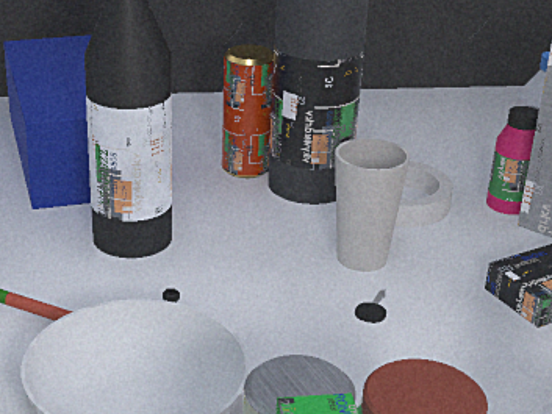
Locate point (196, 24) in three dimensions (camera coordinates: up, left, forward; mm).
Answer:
(223, 98, 1274)

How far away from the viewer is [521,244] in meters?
1.018

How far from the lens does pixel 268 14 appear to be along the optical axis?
1282 mm

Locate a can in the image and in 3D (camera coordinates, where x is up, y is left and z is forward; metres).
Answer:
(247, 110), at (0.100, 0.029, 1.072)

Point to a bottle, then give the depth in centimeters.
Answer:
(318, 49), 99.1 centimeters

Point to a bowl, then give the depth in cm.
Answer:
[135,375], 80.1 cm

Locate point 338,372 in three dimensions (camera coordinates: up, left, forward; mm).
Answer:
(-100, -37, 627)

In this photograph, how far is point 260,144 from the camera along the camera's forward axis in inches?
43.13

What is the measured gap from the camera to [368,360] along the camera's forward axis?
2.764ft

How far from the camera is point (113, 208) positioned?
3.077ft

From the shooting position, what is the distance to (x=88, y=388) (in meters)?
0.784

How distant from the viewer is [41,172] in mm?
1017

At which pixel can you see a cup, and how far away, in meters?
(368, 200), 0.917 meters

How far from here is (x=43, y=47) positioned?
1.170m
